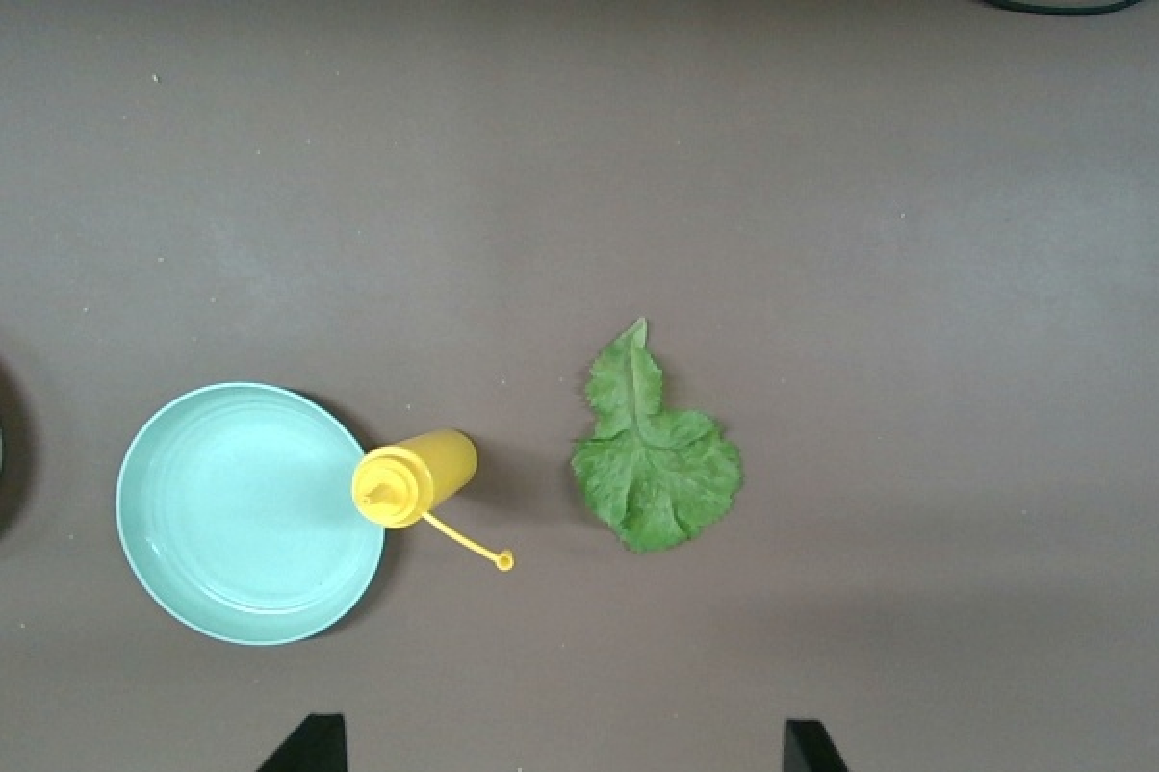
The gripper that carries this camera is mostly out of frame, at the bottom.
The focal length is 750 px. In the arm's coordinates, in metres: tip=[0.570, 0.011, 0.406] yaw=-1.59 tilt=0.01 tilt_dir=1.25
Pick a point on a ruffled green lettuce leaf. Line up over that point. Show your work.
Ruffled green lettuce leaf: pixel (655, 453)
Going straight down, the gripper lands at: (604, 486)
Offset right in the picture ≈ 0.038 m
Offset up in the picture ≈ 0.024 m
Picture right, in the arm's axes = (cos(yaw), sin(yaw)) = (cos(-1.59), sin(-1.59)) = (-0.019, -1.000)
Picture up, in the arm's axes = (-sin(yaw), cos(yaw)) = (1.000, -0.019)
Move = offset right × picture right + offset up × picture up = 0.038 × (-0.019, -1.000) + 0.024 × (1.000, -0.019) = (0.023, -0.038) m
New position = tip + move = (0.570, 0.011) + (0.023, -0.038) = (0.593, -0.027) m
Length of the move = √(0.023² + (-0.038)²) = 0.044 m
Lined up to begin with (within 0.02 m)? 0.044 ≥ 0.02, so no
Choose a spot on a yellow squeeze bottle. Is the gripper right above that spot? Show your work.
Yellow squeeze bottle: pixel (414, 480)
Going straight down, the gripper lands at: (604, 486)
Offset right in the picture ≈ -0.103 m
Offset up in the picture ≈ 0.024 m
Picture right, in the arm's axes = (cos(yaw), sin(yaw)) = (cos(-1.59), sin(-1.59)) = (-0.019, -1.000)
Picture up, in the arm's axes = (-sin(yaw), cos(yaw)) = (1.000, -0.019)
Move = offset right × picture right + offset up × picture up = -0.103 × (-0.019, -1.000) + 0.024 × (1.000, -0.019) = (0.026, 0.103) m
New position = tip + move = (0.570, 0.011) + (0.026, 0.103) = (0.596, 0.114) m
Length of the move = √(0.026² + 0.103²) = 0.106 m
Lined up (within 0.02 m)? 0.106 ≥ 0.02, so no
